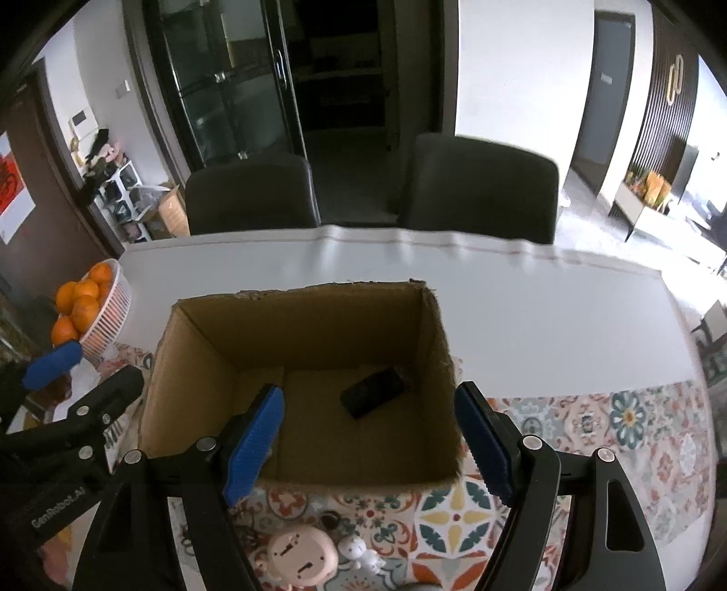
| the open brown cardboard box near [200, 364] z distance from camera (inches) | 10.0 |
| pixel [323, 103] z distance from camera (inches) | 93.2 |
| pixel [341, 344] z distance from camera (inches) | 11.0 |
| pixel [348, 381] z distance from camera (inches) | 12.7 |
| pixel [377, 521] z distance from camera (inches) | 9.2 |
